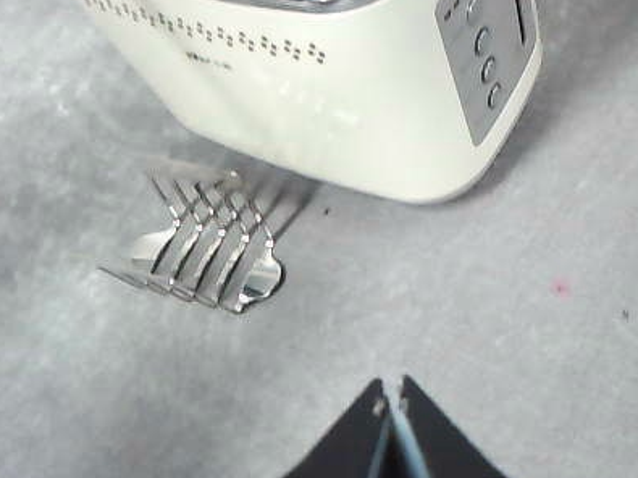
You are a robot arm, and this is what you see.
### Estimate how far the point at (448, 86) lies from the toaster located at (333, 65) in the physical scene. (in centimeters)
about 5.9 centimeters

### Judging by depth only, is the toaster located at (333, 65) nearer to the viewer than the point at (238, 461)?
yes

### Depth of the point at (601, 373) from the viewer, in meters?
about 0.361 meters

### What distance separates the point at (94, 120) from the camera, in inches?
about 23.4 inches

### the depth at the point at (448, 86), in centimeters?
about 35.2 centimeters

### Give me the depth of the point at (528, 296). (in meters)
about 0.396 meters

